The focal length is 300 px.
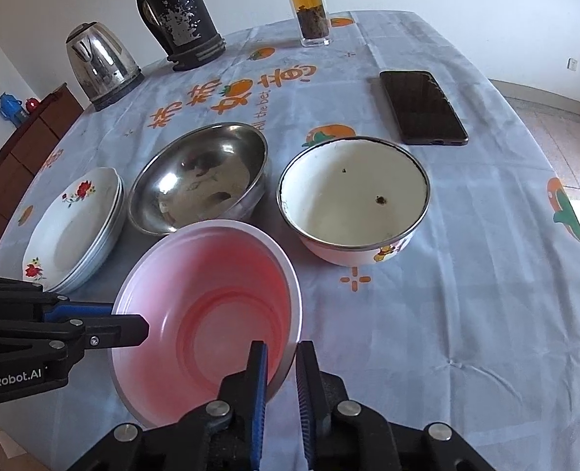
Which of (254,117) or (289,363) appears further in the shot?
(254,117)

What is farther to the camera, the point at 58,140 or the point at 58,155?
the point at 58,140

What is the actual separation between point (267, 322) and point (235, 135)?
167 mm

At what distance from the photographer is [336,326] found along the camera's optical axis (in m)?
0.195

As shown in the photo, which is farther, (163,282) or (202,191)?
(202,191)

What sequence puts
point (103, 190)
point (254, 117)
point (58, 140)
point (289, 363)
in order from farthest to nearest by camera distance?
point (58, 140) → point (254, 117) → point (103, 190) → point (289, 363)

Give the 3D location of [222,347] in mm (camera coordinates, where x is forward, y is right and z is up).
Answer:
(171, -41, -68)

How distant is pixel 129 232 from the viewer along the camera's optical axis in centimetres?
29.8

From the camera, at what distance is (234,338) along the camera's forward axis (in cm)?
17.2

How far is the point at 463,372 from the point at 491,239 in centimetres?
11.0

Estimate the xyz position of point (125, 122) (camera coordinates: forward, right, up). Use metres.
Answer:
(0.496, -0.318, 0.233)

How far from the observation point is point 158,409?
0.433 feet

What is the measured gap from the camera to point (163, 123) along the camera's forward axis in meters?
0.429

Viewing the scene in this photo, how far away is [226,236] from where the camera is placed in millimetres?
160

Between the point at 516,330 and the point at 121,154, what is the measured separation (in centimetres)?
53.6

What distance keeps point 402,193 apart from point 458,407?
16.2 centimetres

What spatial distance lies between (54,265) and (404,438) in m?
0.382

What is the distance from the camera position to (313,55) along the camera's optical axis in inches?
18.01

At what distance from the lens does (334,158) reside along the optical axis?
0.786 ft

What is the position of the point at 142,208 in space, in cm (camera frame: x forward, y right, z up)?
(23.8, -12.8, 2.6)

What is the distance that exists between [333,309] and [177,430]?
15.3 centimetres

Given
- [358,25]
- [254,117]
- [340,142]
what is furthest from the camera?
[358,25]

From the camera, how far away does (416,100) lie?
1.023ft
